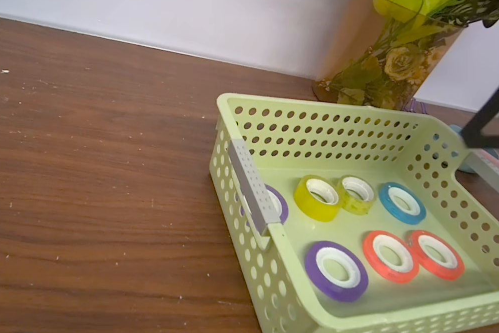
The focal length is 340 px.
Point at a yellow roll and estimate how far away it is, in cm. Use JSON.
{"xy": [316, 195], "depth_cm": 37.9}
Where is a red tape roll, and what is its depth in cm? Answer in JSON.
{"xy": [446, 266], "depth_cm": 34.3}
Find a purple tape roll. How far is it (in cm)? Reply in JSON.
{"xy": [343, 291], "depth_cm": 28.6}
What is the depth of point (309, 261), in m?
0.303
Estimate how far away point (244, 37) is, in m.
0.583
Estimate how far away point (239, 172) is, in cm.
25.1
